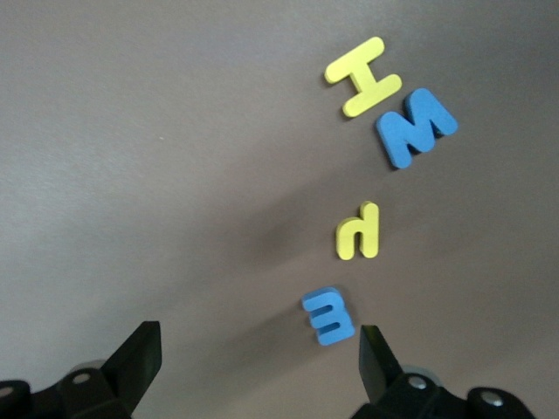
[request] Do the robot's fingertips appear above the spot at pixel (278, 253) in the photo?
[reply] No.
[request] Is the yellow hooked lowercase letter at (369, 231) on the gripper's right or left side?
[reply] Easy: right.
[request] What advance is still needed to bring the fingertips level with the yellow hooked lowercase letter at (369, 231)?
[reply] Approximately 3.6 cm.
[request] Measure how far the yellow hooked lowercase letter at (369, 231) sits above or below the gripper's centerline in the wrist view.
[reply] You need 4.9 cm up.
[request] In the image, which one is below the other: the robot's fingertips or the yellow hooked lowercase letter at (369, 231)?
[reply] In the image, the robot's fingertips are below the yellow hooked lowercase letter at (369, 231).
